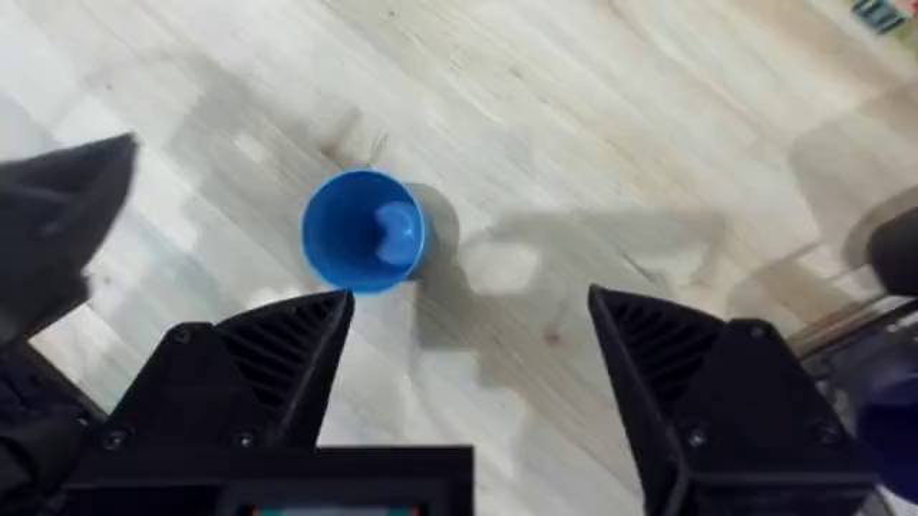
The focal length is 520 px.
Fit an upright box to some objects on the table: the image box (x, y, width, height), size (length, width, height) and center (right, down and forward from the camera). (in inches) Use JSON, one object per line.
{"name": "blue plastic cup", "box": [301, 169, 126, 125], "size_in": [3.1, 2.4, 3.7], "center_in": [-2.5, -0.7, 14.9]}

